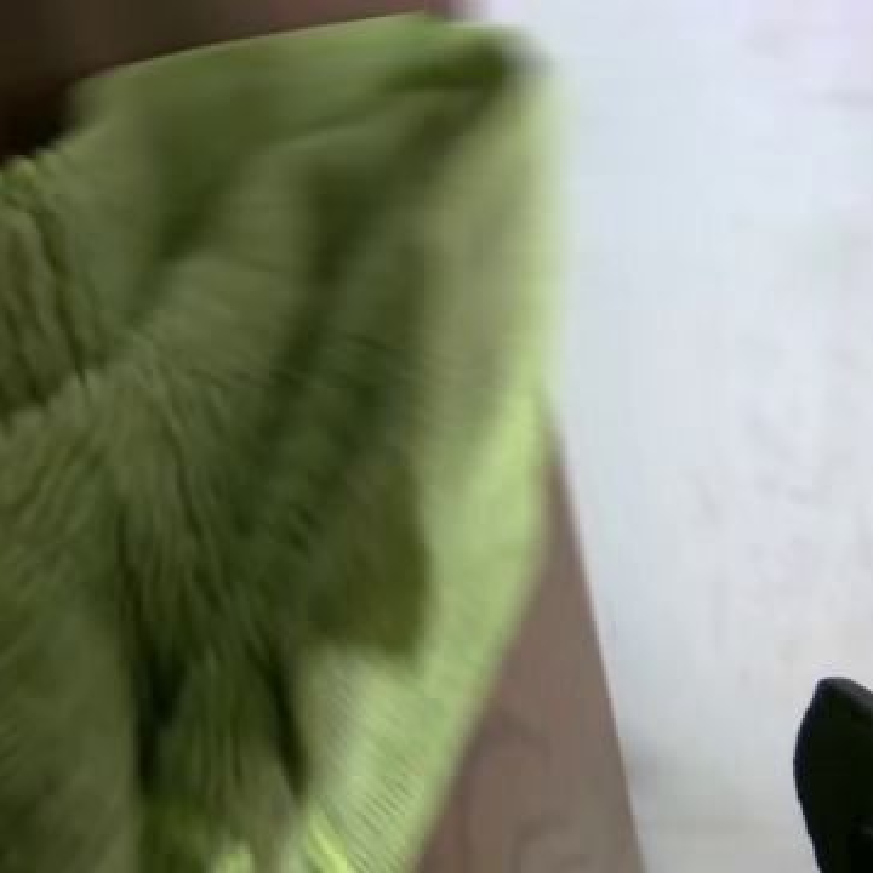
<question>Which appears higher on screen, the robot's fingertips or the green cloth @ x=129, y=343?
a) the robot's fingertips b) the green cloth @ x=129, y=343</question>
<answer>b</answer>
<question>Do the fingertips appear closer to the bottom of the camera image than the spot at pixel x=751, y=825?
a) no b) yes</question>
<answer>a</answer>
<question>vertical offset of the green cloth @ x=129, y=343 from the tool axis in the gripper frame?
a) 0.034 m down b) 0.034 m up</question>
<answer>b</answer>
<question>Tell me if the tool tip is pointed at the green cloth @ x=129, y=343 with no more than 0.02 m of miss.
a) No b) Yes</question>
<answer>a</answer>
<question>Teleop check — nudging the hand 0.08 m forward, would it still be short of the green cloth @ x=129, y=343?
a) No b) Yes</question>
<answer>a</answer>
